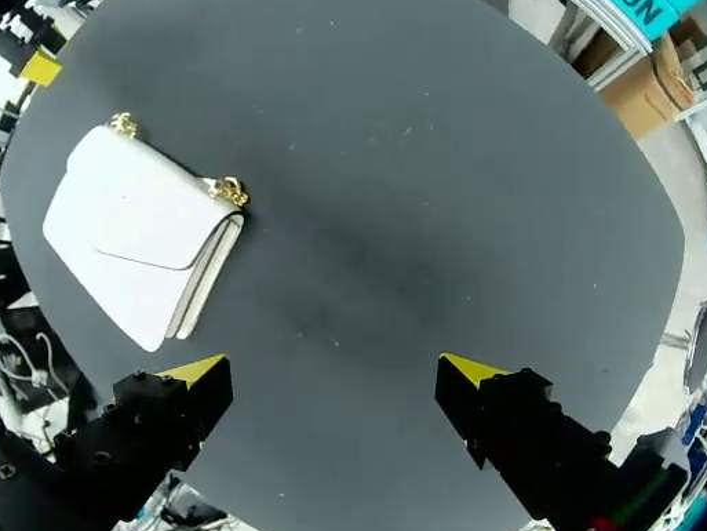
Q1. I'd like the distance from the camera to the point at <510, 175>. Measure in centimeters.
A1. 22.9cm

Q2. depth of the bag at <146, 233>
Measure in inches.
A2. 7.0in

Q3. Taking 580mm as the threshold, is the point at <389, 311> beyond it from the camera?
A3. no

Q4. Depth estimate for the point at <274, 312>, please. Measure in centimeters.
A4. 23.3cm

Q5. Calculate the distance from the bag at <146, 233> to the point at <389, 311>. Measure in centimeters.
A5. 19.9cm

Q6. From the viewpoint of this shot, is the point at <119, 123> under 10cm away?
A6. no

